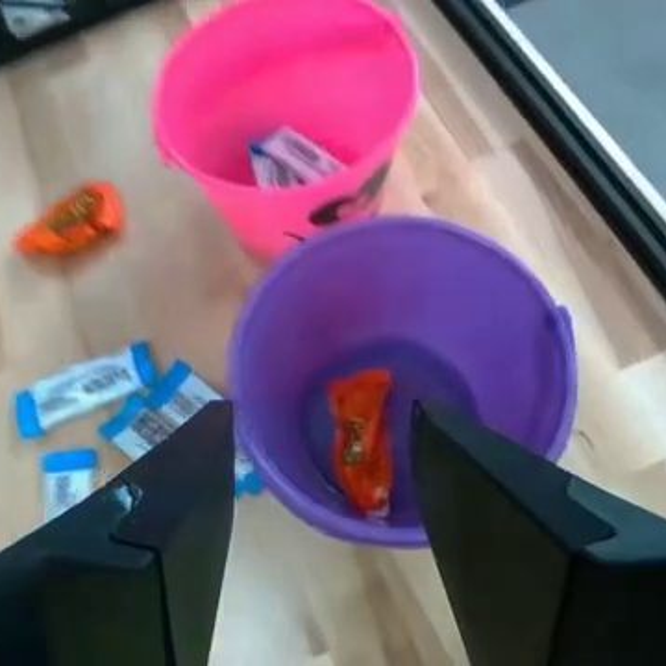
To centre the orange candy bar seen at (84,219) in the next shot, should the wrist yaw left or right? left
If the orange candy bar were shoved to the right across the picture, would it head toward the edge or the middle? the middle
